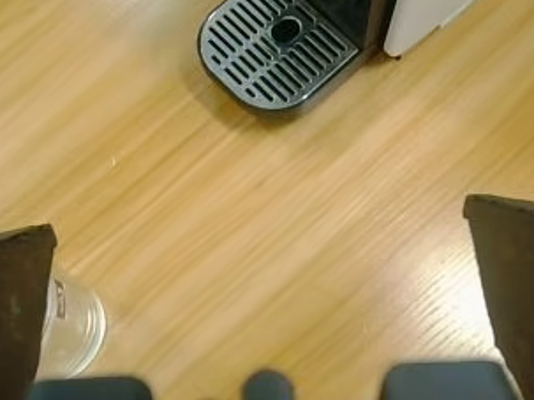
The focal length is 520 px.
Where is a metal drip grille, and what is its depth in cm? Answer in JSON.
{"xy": [270, 46], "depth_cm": 31.7}
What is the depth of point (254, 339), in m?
0.305
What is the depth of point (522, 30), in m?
0.342
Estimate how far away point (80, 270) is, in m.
0.318
